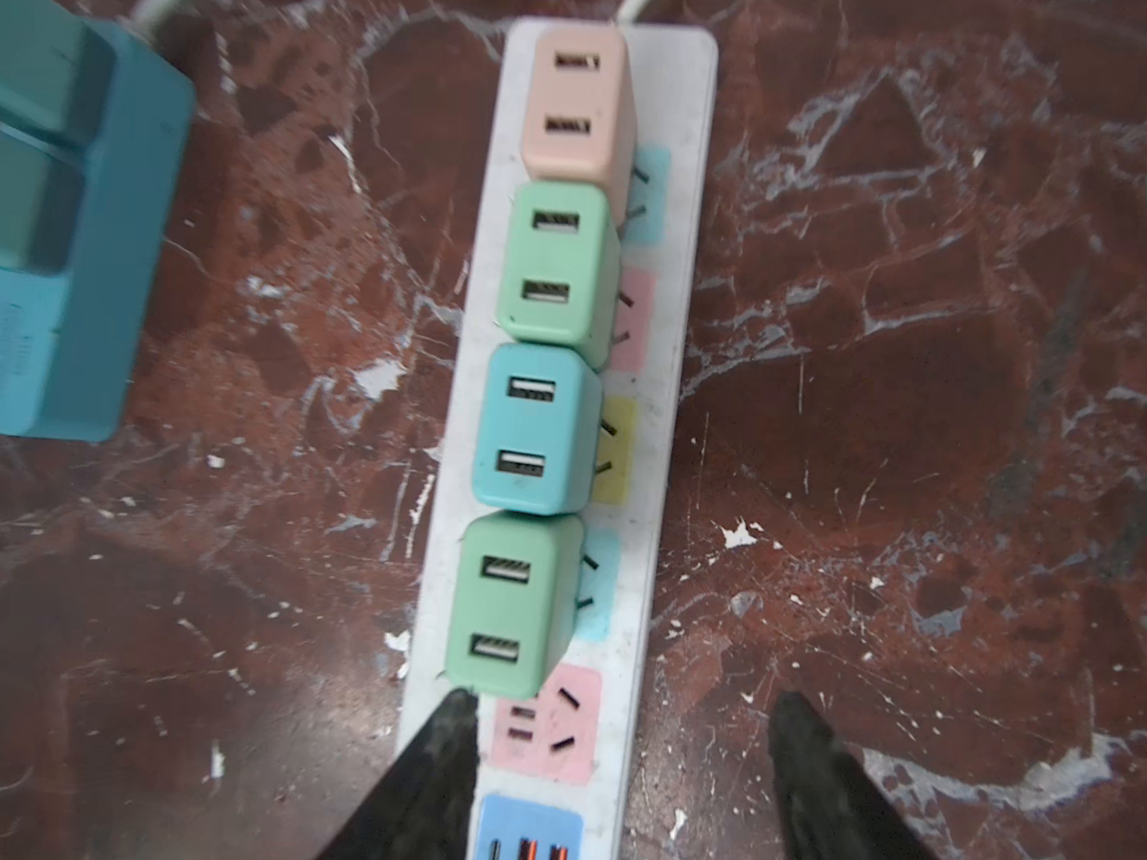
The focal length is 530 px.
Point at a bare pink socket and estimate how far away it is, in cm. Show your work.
Position in the image: (547, 725)
Opposite edges: (495, 717), (597, 727)
Apparent size = √((597 - 495)² + (727 - 717)²) = 102 px
Real size ≈ 3.4 cm
Distance = focal length · real size / apparent size = 530 · 3.4 / 102 = 17.7 cm
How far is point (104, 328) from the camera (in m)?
0.220
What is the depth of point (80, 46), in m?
0.198
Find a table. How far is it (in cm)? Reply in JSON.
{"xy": [1025, 347], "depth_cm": 19.9}
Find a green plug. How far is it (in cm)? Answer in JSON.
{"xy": [516, 602], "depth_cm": 13.2}
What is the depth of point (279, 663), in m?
0.215
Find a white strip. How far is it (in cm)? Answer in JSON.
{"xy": [658, 427], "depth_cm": 17.8}
